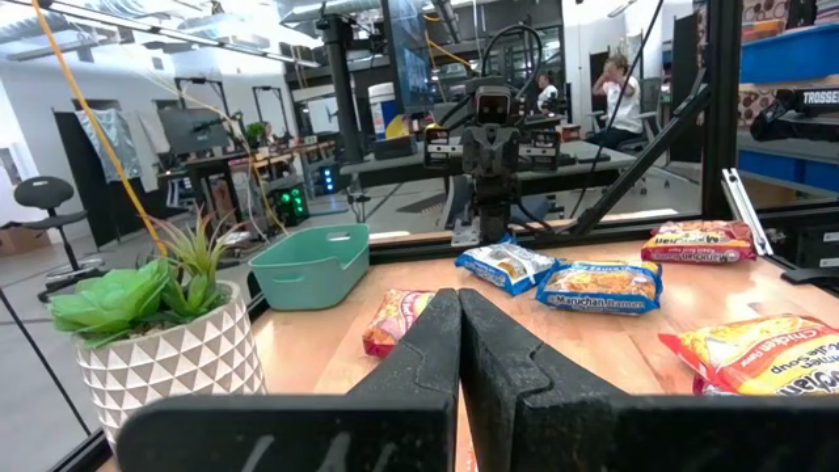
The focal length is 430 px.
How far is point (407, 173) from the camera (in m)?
1.148
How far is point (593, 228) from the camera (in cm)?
75.3
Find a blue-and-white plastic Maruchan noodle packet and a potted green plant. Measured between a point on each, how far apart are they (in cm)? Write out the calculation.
Blue-and-white plastic Maruchan noodle packet: pixel (610, 287), depth ~ 47.7 cm
Potted green plant: pixel (155, 319), depth ~ 32.9 cm
Offset across the image ~ 42.0 cm
Depth offset = 47.7 - 32.9 = 14.8 cm
Distance = sqrt(offset across the image**2 + depth offset**2) = sqrt(42.0**2 + 14.8**2) = 44.5 cm
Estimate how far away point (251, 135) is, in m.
4.778
